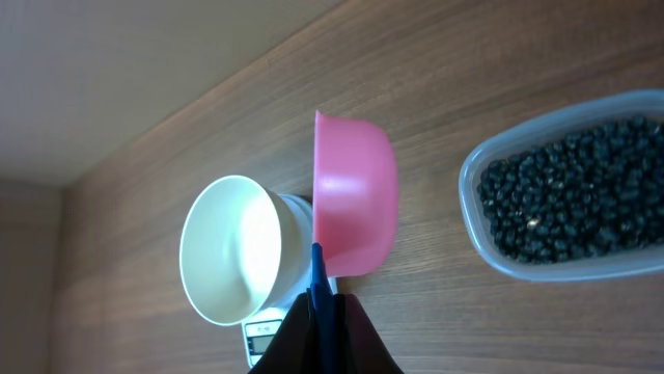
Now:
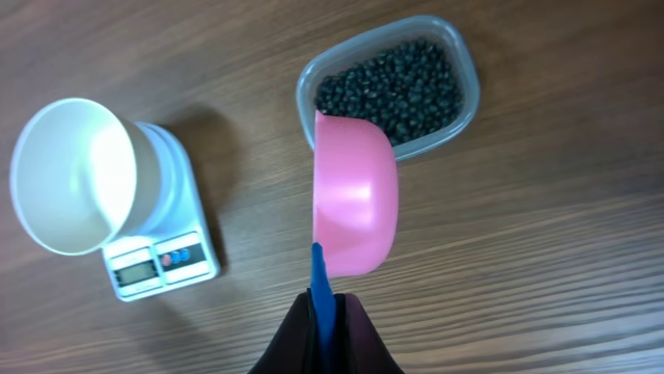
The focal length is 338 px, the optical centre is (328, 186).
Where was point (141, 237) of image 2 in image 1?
[279, 309]
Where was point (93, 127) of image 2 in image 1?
[245, 200]
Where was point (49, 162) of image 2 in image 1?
[208, 229]
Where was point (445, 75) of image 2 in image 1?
out of view
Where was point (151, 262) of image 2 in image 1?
hidden
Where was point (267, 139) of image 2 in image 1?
[412, 222]
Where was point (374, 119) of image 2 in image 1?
[559, 215]
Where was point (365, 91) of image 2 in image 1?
[548, 181]
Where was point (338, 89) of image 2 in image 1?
[510, 177]
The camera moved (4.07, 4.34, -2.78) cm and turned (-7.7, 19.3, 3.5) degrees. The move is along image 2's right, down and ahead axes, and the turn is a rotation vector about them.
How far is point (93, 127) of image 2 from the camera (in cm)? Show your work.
In image 1: (245, 200)
Lens distortion: small
With the camera's turn undone = (245, 200) rotated by (7.7, -19.3, -3.5) degrees = (107, 162)
Disparity in y = 162 - 127 = 35 px
Pixels from centre = 162 - 186 = -24 px
Depth = (focal length · move down - pixels from centre · move ahead) / disparity = (338 · 4.34 - (-24) · (-2.78)) / 35 = (1466.92 - 66.72) / 35 = 1400.2 / 35 = 40.0 cm
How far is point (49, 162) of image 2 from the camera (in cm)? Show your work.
In image 1: (208, 229)
Lens distortion: small
With the camera's turn undone = (208, 229) rotated by (7.7, -19.3, -3.5) degrees = (60, 200)
Disparity in y = 200 - 162 = 38 px
Pixels from centre = 200 - 186 = 14 px
Depth = (focal length · move down - pixels from centre · move ahead) / disparity = (338 · 4.34 - 14 · (-2.78)) / 38 = (1466.92 - (-38.92)) / 38 = 1505.84 / 38 = 39.6 cm
